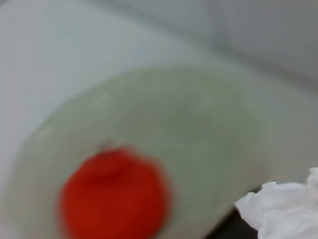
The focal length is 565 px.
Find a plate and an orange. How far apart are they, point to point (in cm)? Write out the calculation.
Plate: pixel (197, 114), depth ≈ 54.6 cm
Orange: pixel (112, 200), depth ≈ 44.0 cm
Gap in the image plane ≈ 8.3 cm
Depth gap = 54.6 - 44.0 = 10.6 cm
Distance = √(gap in the image plane² + depth gap²) = √(8.3² + 10.6²) = 13.5 cm
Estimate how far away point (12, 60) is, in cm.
73.2
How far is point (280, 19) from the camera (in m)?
0.56
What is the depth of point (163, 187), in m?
0.46
